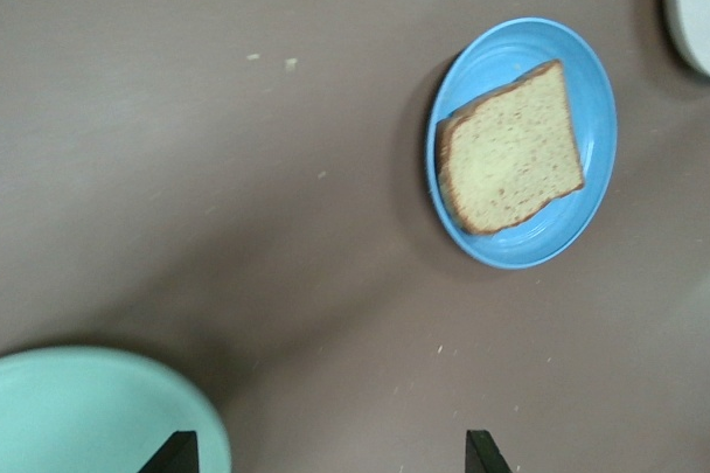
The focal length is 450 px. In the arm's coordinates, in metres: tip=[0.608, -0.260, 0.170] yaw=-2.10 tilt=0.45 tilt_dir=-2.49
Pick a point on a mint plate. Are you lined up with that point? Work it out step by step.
Mint plate: at (55, 417)
Spot straight below the gripper: (243, 298)
Gap right in the image ≈ -0.126 m
Gap up in the image ≈ -0.058 m
Image right, in the arm's axes = (cos(yaw), sin(yaw)) = (cos(-2.10), sin(-2.10)) = (-0.505, -0.863)
Image up, in the arm's axes = (-sin(yaw), cos(yaw)) = (0.863, -0.505)
Move = gap right × image right + gap up × image up = -0.126 × (-0.505, -0.863) + (-0.058) × (0.863, -0.505) = (0.014, 0.138) m
New position = tip + move = (0.608, -0.260) + (0.014, 0.138) = (0.622, -0.122) m
Distance to move = √(0.014² + 0.138²) = 0.139 m
Lined up (within 0.02 m)? 0.139 ≥ 0.02, so no
